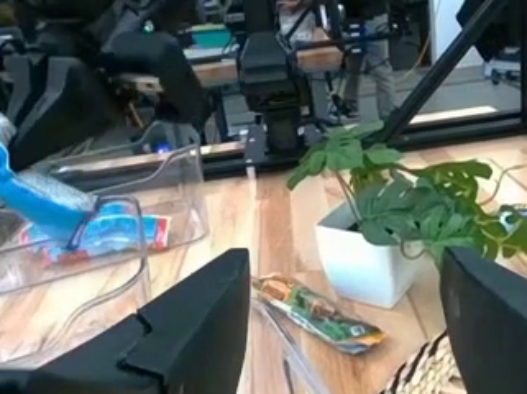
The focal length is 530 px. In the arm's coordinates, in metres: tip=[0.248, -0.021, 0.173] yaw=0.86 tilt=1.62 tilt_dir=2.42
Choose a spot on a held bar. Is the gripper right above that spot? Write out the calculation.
Held bar: at (4, 171)
Going straight down, the gripper lands: below the image
Offset right in the image ≈ -0.194 m
Offset up in the image ≈ 0.209 m
Image right, in the arm's axes = (cos(yaw), sin(yaw)) = (cos(0.86), sin(0.86)) = (0.652, 0.758)
Image up, in the arm's axes = (-sin(yaw), cos(yaw)) = (-0.758, 0.652)
Move = offset right · image right + offset up · image up = -0.194 · (0.652, 0.758) + 0.209 · (-0.758, 0.652) = (-0.285, -0.011) m
New position = tip + move = (0.248, -0.021) + (-0.285, -0.011) = (-0.037, -0.032) m
Distance to move = √((-0.285)² + (-0.011)²) = 0.285 m
Lined up (within 0.02 m)? 0.285 ≥ 0.02, so no
